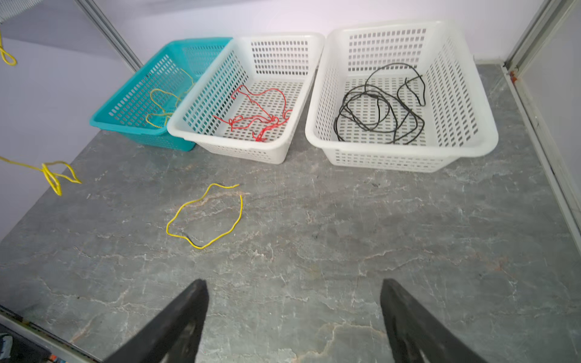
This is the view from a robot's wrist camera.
- farther from viewpoint the spot at pixel (x=386, y=223) vs the spot at pixel (x=167, y=204): The spot at pixel (x=167, y=204)
- the spot at pixel (x=154, y=181) depth from viewpoint: 0.491 metres
- Euclidean distance the spot at pixel (x=73, y=345) to the spot at pixel (x=386, y=223): 0.552 metres
